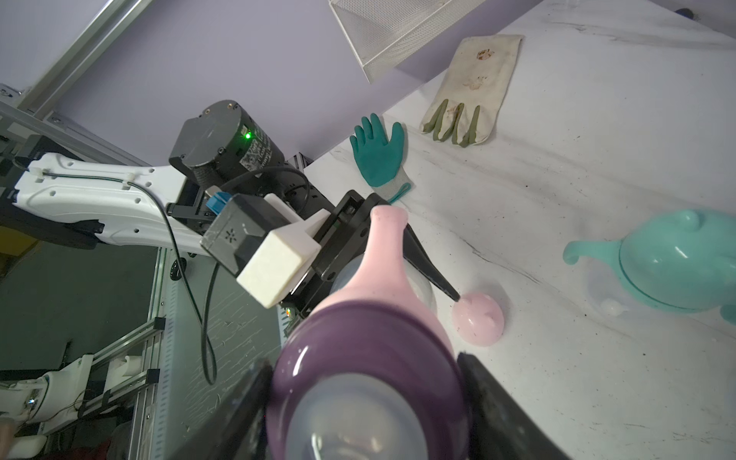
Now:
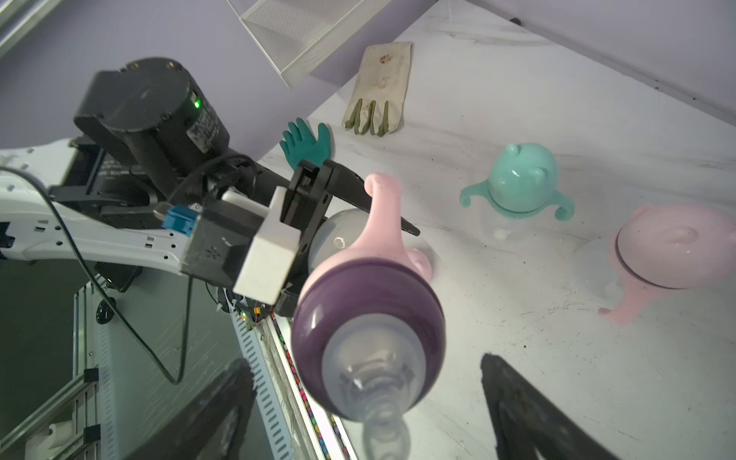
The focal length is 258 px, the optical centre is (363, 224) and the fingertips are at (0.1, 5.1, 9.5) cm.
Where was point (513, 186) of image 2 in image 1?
[673, 269]
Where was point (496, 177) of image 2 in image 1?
[643, 250]
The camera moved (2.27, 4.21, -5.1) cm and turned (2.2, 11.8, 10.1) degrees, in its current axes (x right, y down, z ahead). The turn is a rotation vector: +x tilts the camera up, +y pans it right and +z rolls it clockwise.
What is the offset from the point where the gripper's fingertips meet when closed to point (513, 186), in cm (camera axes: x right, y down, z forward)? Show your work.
In image 1: (673, 269)
Lens distortion: small
Corrected for the turn = (673, 269) rotated by (-2.2, -11.8, -10.1) degrees = (572, 229)
Disparity in x = 572 − 513 = 59 px
Pixels from centre = 572 − 363 = 209 px
Depth = (focal length × move right − pixels from centre × move ahead) ÷ disparity = (258 × 2.27 − 209 × (-5.1)) ÷ 59 = (585.66 − (-1065.9)) ÷ 59 = 1651.56 ÷ 59 = 28.0 cm
Right of the camera ≈ 16.3 cm
Down from the camera ≈ -3.9 cm
From the fingertips = (right, down, depth) − fingertips = (16.3, -3.9, 28.0) − (0.1, 5.1, 9.5) = (16.2, -9.0, 18.5) cm
Between the fingers? no
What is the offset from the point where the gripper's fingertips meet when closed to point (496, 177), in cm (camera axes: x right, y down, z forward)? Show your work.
In image 1: (643, 250)
Lens distortion: small
Corrected for the turn = (643, 250) rotated by (-2.2, -11.8, -10.1) degrees = (549, 218)
Disparity in x = 549 − 496 = 53 px
Pixels from centre = 549 − 363 = 186 px
Depth = (focal length × move right − pixels from centre × move ahead) ÷ disparity = (258 × 2.27 − 186 × (-5.1)) ÷ 53 = (585.66 − (-948.6)) ÷ 53 = 1534.26 ÷ 53 = 28.9 cm
Right of the camera ≈ 14.9 cm
Down from the camera ≈ -4.9 cm
From the fingertips = (right, down, depth) − fingertips = (14.9, -4.9, 28.9) − (0.1, 5.1, 9.5) = (14.8, -10.0, 19.4) cm
Between the fingers? no
